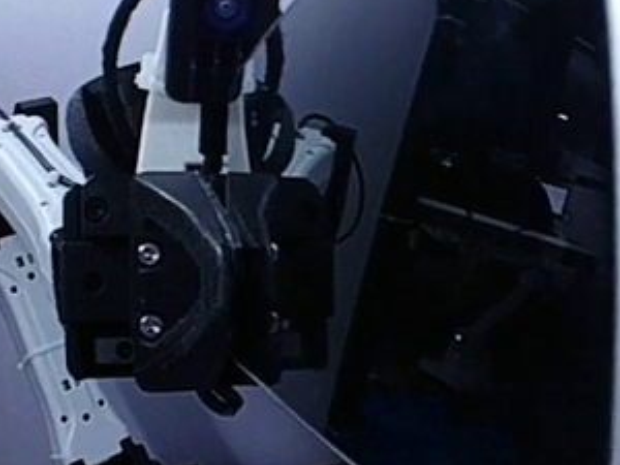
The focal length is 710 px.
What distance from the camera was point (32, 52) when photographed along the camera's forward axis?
693 millimetres

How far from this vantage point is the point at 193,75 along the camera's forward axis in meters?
0.227

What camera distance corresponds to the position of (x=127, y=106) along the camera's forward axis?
28.9 cm

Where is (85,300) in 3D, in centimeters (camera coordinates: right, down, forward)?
(-7.3, 2.1, 22.2)

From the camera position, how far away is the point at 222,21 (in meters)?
0.222

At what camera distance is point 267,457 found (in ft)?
2.599

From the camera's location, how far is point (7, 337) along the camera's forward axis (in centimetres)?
75.1

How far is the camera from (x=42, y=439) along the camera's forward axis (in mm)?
778

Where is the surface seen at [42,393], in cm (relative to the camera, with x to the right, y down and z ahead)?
(-21.5, 12.5, 52.9)

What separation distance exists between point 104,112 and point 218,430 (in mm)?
559

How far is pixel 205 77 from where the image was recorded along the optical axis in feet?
0.746

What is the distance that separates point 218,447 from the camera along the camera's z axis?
78.5 cm

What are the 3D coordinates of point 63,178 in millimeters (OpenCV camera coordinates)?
(-158, -34, 434)
